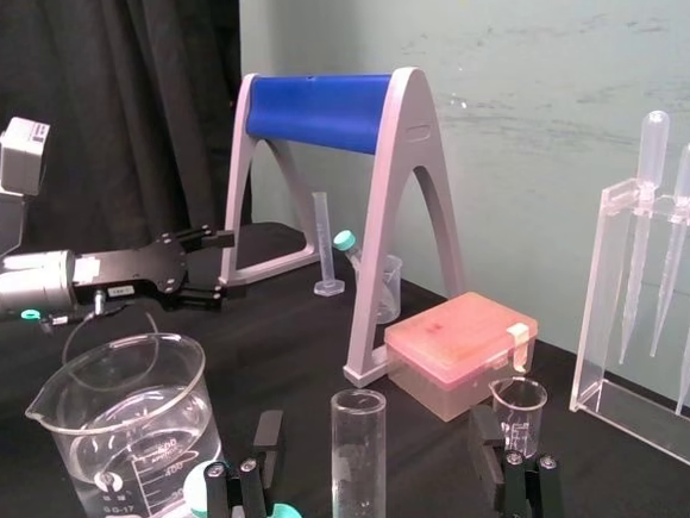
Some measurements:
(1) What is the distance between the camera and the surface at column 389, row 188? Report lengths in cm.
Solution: Roughly 39.5 centimetres from the viewpoint.
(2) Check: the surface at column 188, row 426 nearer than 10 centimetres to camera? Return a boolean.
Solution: false
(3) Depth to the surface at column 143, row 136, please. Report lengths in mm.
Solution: 1008 millimetres from the camera.
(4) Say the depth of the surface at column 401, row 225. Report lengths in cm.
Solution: The camera is 101.1 centimetres from the surface at column 401, row 225.
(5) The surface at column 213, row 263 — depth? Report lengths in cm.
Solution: About 73.7 centimetres from the camera.
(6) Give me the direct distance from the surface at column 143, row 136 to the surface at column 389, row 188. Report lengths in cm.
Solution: About 80.1 centimetres, straight-line.
